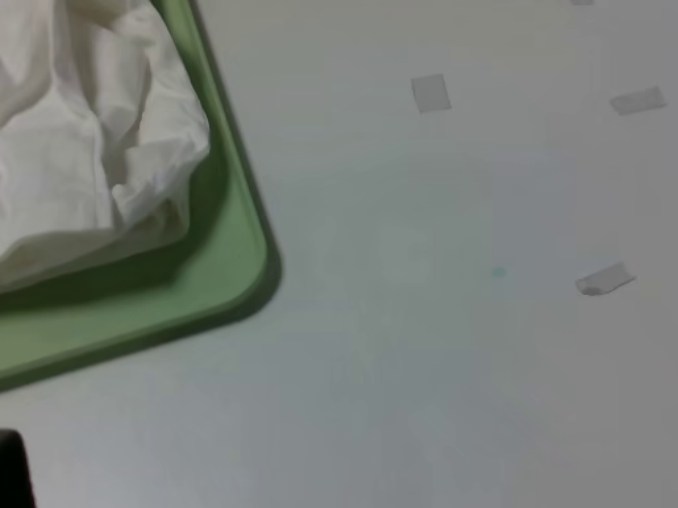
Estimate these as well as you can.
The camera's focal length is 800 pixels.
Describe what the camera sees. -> A green tray with a crumpled white cloth in it sits at the upper left of a pale, smooth surface. A few small greyish pieces of what looks like tape are stuck to the surface on the right. A bit of something black shows at the lower left edge.
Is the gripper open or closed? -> Can't tell from this view
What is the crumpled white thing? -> It is a piece of white cloth.
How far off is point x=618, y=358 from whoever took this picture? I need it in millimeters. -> 384 mm
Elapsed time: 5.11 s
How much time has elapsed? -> The elapsed time is 5.11 s.
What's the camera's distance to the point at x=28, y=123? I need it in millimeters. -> 430 mm
